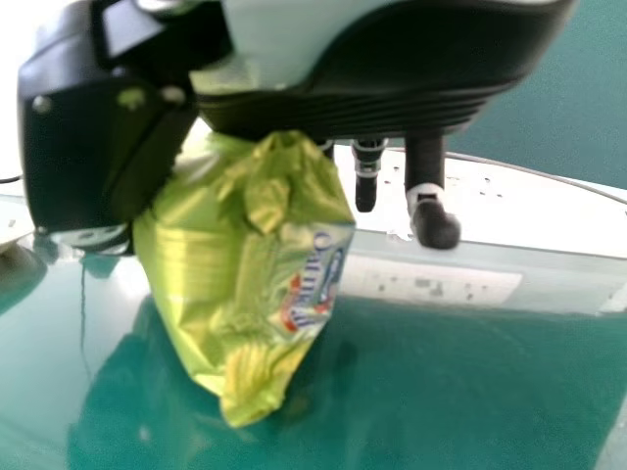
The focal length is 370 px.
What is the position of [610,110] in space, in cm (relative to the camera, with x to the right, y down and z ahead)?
(44.4, -20.2, 47.4)

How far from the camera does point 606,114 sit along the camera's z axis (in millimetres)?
477

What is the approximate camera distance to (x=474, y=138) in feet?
1.648

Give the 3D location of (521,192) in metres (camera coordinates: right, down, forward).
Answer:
(0.244, -0.057, 0.445)

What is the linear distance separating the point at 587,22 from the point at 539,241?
0.384 m

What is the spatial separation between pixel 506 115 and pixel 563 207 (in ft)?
0.518

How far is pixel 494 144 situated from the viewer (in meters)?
0.502

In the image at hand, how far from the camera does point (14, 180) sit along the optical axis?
0.423m

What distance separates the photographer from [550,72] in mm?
472

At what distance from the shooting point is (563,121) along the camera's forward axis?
1.594 feet

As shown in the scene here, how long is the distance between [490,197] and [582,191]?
0.160 m

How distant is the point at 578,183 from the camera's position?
458mm

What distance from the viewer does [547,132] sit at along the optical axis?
1.613 ft

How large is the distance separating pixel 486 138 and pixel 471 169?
3.11 inches

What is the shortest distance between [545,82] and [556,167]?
0.131m

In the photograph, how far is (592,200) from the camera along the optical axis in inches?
17.64

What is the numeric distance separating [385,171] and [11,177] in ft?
1.814

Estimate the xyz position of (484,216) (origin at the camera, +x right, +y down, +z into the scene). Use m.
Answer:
(0.180, -0.023, 0.422)
